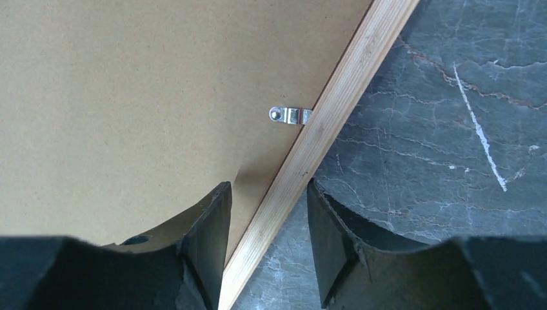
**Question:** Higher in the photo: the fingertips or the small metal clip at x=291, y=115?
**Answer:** The small metal clip at x=291, y=115.

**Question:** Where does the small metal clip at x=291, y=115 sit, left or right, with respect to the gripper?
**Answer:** Right.

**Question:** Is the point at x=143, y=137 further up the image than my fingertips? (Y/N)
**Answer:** Y.

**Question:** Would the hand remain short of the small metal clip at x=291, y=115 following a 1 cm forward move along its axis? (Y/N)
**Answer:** Y.

